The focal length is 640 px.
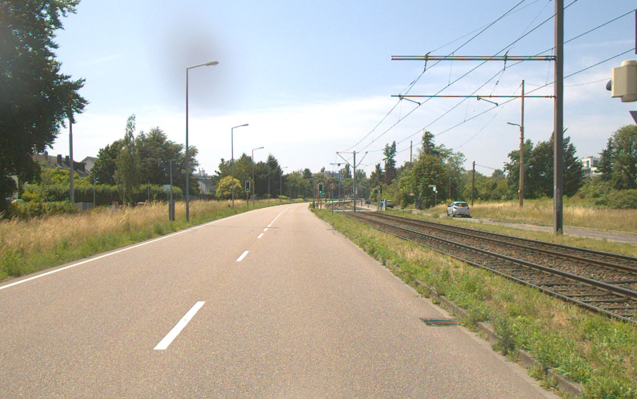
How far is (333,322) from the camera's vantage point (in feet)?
26.0

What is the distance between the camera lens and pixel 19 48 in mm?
32846

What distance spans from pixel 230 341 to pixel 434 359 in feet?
7.16

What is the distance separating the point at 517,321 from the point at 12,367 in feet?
17.4

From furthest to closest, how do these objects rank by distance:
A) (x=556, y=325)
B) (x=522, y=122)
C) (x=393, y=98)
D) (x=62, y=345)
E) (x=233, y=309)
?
(x=522, y=122), (x=393, y=98), (x=233, y=309), (x=556, y=325), (x=62, y=345)

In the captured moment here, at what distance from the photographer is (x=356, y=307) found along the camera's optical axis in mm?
9151

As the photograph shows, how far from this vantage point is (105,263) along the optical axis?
49.2 feet

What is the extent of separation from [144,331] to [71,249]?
939 cm

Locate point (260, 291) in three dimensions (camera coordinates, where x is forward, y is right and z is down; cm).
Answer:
(1057, -96, 145)

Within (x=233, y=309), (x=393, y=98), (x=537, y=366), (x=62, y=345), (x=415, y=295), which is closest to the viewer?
(x=537, y=366)

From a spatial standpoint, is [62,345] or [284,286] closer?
[62,345]

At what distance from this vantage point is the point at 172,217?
30.8 m

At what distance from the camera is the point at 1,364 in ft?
19.3

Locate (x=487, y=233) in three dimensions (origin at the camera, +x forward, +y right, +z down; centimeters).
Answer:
(3291, 871, 166)

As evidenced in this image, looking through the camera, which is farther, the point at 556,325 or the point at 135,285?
the point at 135,285

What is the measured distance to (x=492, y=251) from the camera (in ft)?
74.6

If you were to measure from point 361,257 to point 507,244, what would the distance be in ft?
33.9

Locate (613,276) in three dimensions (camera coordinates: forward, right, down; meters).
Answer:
(14.96, 6.89, 1.72)

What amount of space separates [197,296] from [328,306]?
215 cm

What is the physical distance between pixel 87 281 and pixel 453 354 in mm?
7741

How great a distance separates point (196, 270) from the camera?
13.7 meters

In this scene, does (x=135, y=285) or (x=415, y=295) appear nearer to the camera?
(x=415, y=295)

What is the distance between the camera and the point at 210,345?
670 centimetres
